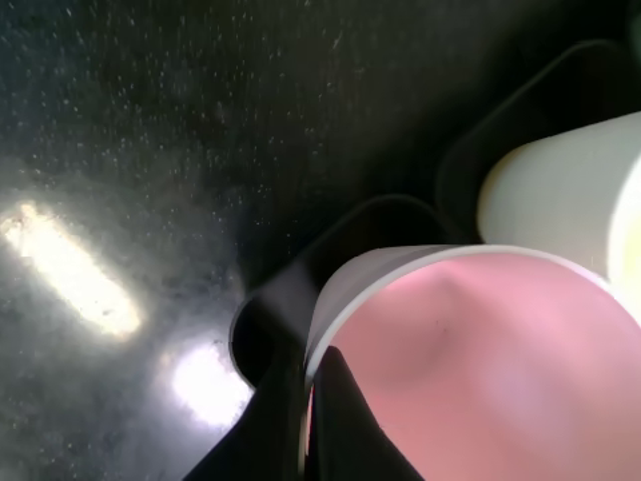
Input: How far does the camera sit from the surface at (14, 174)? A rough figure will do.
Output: 16 centimeters
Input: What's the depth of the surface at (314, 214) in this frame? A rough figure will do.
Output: 19 centimeters
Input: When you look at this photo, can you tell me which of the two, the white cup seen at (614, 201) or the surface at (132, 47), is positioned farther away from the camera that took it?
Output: The surface at (132, 47)
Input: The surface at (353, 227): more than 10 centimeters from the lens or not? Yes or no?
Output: Yes
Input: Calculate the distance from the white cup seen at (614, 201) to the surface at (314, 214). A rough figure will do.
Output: 10 centimeters
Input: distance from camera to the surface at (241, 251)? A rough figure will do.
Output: 18 centimeters
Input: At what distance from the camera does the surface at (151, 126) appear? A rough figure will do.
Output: 17 centimeters
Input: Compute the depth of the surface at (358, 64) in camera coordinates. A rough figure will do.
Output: 18 centimeters
